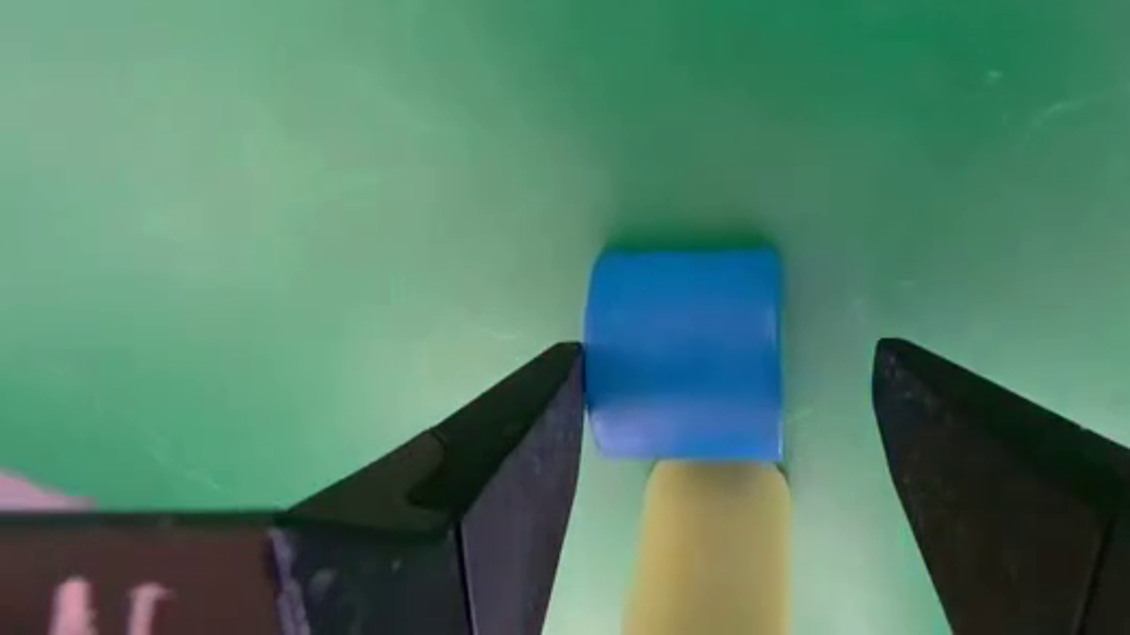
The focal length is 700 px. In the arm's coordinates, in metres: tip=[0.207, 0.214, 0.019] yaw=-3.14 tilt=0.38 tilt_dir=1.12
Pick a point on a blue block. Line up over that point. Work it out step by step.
Blue block: at (684, 352)
Spot straight below the gripper: (725, 367)
Gap right in the picture ≈ -0.006 m
Gap up in the picture ≈ 0.004 m
Picture right, in the arm's axes = (cos(yaw), sin(yaw)) = (cos(-3.14), sin(-3.14)) = (-1.000, -0.002)
Picture up, in the arm's axes = (-sin(yaw), cos(yaw)) = (0.002, -1.000)
Move = gap right * picture right + gap up * picture up = -0.006 * (-1.000, -0.002) + 0.004 * (0.002, -1.000) = (0.006, -0.004) m
Goal = tip + move = (0.207, 0.214) + (0.006, -0.004) = (0.213, 0.210) m
Length of the move = sqrt(0.006^2 + (-0.004)^2) = 0.007 m
Lined up to begin with (within 0.02 m)? 0.007 < 0.02, so yes
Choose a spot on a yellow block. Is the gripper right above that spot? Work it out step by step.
Yellow block: at (705, 549)
Spot straight below the gripper: (725, 367)
Gap right in the picture ≈ 0.001 m
Gap up in the picture ≈ -0.031 m
Picture right, in the arm's axes = (cos(yaw), sin(yaw)) = (cos(-3.14), sin(-3.14)) = (-1.000, -0.002)
Picture up, in the arm's axes = (-sin(yaw), cos(yaw)) = (0.002, -1.000)
Move = gap right * picture right + gap up * picture up = 0.001 * (-1.000, -0.002) + (-0.031) * (0.002, -1.000) = (-0.001, 0.031) m
Goal = tip + move = (0.207, 0.214) + (-0.001, 0.031) = (0.206, 0.245) m
Length of the move = sqrt((-0.001)^2 + 0.031^2) = 0.031 m
Lined up (within 0.02 m)? 0.031 >= 0.02, so no
